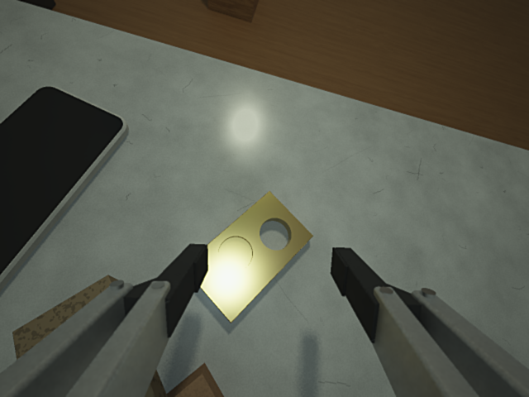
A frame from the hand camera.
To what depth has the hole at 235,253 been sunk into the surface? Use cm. roughly 0.4 cm
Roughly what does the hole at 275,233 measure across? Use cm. roughly 2.5 cm
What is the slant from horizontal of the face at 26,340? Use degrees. roughly 16°
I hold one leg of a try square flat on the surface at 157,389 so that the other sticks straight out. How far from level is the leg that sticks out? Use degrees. roughly 1°
